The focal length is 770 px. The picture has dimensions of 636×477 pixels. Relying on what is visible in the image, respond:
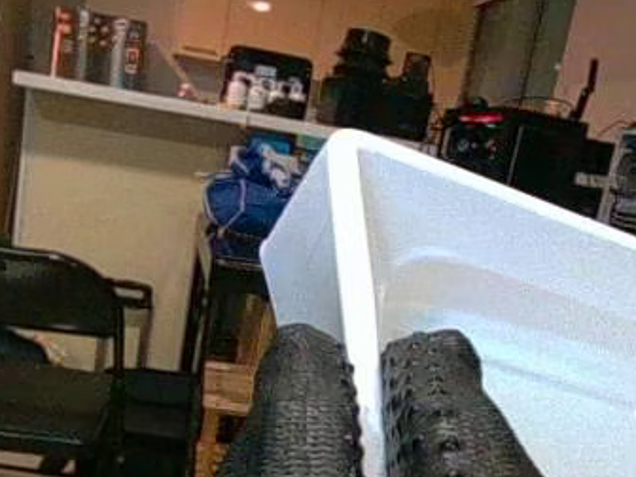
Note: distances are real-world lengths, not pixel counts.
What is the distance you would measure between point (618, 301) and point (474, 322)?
0.107 ft

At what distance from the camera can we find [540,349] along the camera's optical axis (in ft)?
0.566

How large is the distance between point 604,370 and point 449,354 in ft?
0.355

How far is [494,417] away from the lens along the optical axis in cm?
7.5

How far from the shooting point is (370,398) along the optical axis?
88 mm

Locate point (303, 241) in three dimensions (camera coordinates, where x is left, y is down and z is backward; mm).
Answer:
(2, 1, -129)

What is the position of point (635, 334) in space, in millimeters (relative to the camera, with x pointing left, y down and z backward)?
(-73, 22, -175)

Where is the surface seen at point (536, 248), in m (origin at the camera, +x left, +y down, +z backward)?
(-0.044, 0.002, -0.154)

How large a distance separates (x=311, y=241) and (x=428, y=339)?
0.119ft

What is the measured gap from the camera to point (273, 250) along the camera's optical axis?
142 millimetres

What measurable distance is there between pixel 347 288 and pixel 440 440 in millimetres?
36

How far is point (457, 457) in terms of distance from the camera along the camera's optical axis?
0.220 feet

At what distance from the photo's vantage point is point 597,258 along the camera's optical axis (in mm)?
158

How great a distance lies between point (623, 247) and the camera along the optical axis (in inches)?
6.17

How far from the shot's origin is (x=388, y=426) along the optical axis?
81 millimetres

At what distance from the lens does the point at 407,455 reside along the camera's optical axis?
7.2 centimetres
